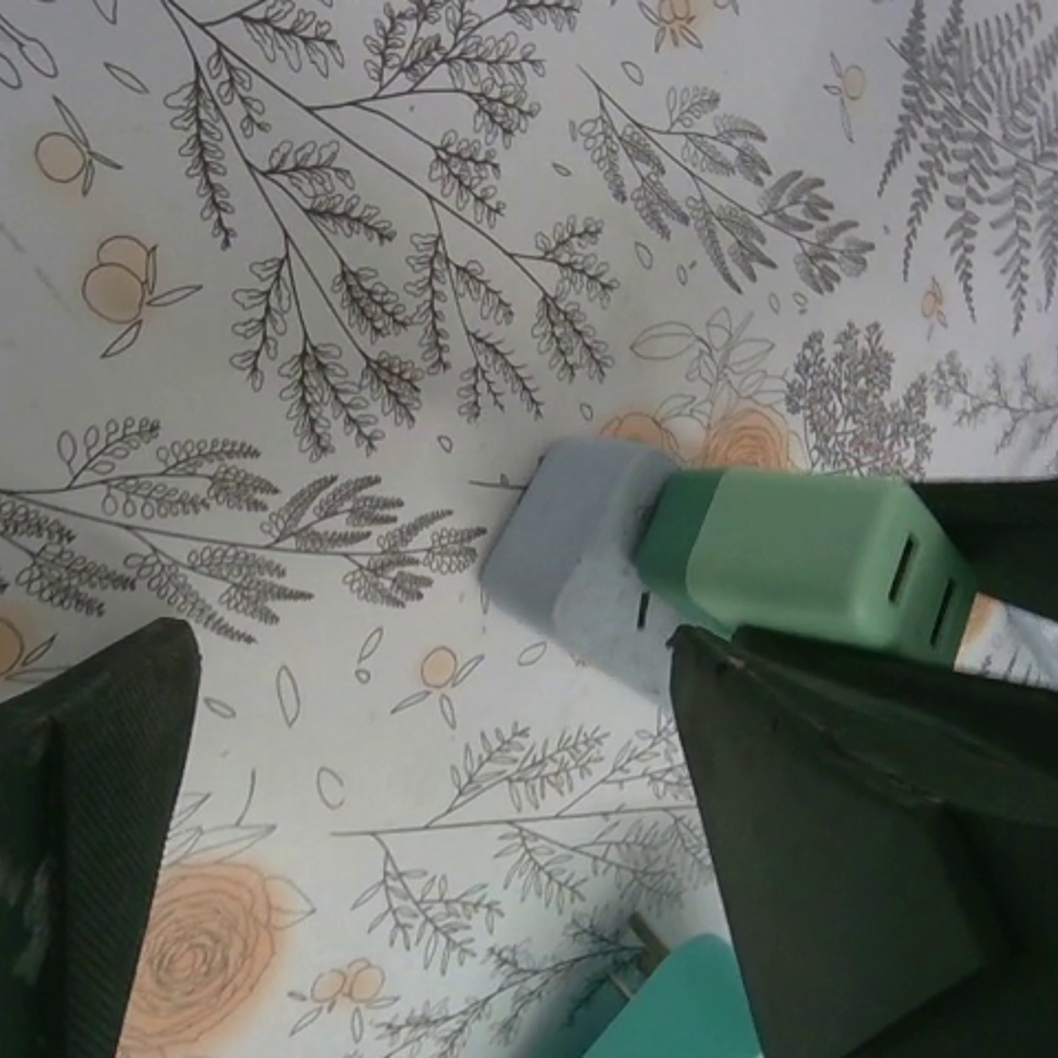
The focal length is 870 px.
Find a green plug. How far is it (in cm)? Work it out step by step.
Position in the image: (840, 560)
Edge pixels: (797, 634), (818, 476)
Apparent size = sqrt((818 - 797)^2 + (634 - 476)^2) = 159 px
Real size: about 2.7 cm
Distance = focal length * real size / apparent size = 870 * 2.7 / 159 = 14.8 cm
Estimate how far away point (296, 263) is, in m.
0.151
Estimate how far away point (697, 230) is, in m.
0.199
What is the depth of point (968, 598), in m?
0.154
